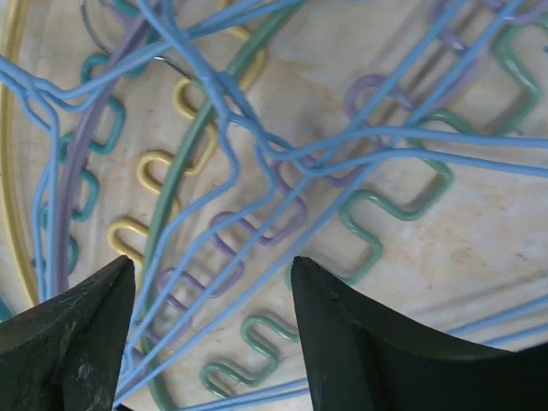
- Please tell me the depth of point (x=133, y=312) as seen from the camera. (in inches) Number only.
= 9.7
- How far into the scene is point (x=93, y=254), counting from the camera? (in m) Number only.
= 0.248
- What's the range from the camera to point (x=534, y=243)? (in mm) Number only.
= 208
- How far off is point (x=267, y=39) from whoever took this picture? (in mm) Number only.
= 192
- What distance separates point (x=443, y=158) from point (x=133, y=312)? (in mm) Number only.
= 194
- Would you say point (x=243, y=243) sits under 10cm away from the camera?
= nope
